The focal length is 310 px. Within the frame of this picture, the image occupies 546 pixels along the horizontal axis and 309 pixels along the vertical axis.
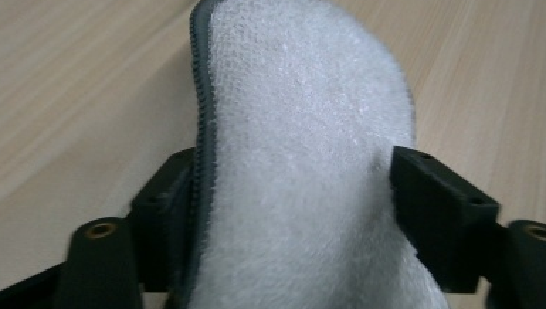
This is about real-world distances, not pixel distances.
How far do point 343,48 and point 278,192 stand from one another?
0.074 meters

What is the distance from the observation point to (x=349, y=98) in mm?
116

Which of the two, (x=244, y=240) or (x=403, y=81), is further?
(x=403, y=81)

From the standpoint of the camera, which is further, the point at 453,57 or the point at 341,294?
the point at 453,57

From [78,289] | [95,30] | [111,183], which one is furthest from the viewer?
[95,30]

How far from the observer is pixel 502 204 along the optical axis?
13.2 cm

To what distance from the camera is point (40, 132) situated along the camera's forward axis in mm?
113

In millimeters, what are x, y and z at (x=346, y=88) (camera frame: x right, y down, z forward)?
(28, -26, 119)

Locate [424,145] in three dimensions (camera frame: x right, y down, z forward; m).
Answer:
(0.065, -0.004, 0.131)

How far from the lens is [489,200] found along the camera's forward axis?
0.067 metres

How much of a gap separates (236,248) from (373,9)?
14.8 centimetres

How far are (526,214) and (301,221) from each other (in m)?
0.109

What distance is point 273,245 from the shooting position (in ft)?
0.281

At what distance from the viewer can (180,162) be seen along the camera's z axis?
0.086 metres

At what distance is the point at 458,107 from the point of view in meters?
0.148

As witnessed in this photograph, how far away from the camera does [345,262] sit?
89 millimetres

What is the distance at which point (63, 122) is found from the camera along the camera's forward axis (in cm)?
11.6

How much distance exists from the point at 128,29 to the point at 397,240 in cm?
13.9

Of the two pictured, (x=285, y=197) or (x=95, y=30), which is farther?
(x=95, y=30)

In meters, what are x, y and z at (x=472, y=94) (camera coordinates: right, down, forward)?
(0.100, -0.030, 0.153)

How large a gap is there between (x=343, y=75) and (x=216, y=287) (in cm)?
8.9

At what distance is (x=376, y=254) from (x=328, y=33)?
3.61 inches

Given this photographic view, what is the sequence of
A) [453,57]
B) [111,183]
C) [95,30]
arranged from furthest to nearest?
[453,57], [95,30], [111,183]
